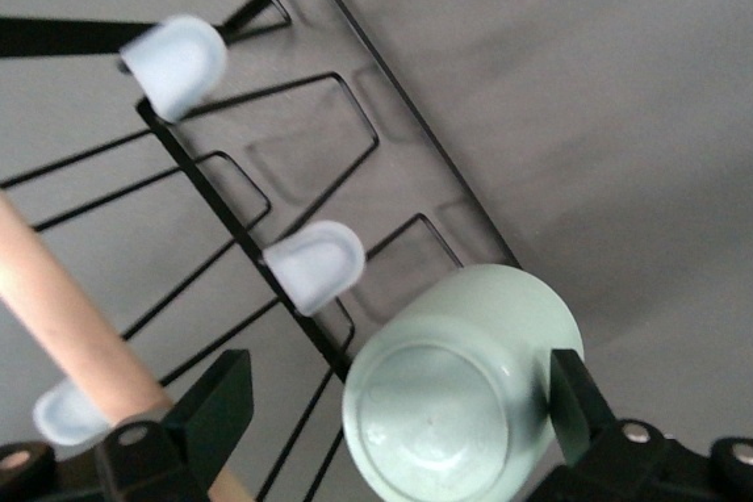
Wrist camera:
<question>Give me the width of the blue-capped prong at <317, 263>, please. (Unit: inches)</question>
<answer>Roughly 1.0in</answer>
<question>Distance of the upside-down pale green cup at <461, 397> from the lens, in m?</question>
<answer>Roughly 0.144m</answer>
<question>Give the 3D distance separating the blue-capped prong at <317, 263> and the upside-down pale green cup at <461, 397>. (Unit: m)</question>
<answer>Roughly 0.056m</answer>
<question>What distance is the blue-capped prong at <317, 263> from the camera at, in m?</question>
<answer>Roughly 0.136m</answer>
